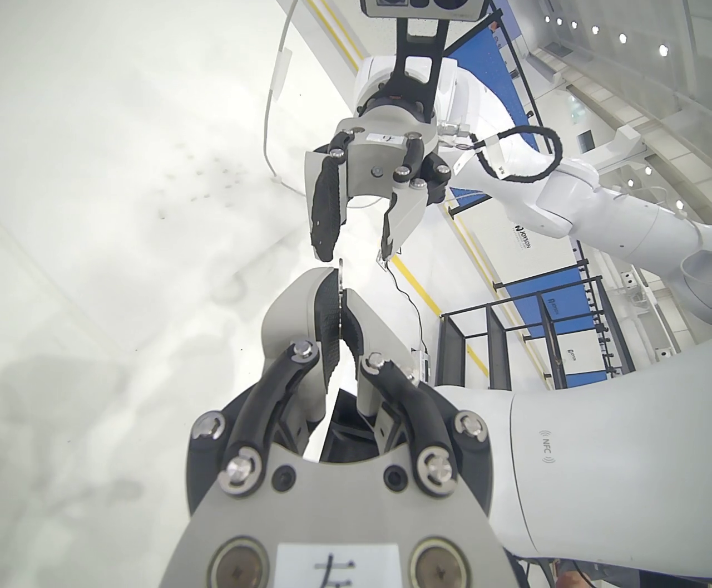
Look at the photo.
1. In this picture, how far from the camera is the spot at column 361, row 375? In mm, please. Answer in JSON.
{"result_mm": 86}
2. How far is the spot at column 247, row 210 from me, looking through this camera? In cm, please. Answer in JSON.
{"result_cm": 29.9}
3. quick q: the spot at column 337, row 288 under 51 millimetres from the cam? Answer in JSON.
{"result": false}
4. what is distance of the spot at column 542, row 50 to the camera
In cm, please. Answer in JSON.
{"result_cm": 463.3}
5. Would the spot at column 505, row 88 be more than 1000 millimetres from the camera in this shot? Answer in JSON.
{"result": true}
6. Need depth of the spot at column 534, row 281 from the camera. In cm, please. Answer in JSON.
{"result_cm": 374.6}
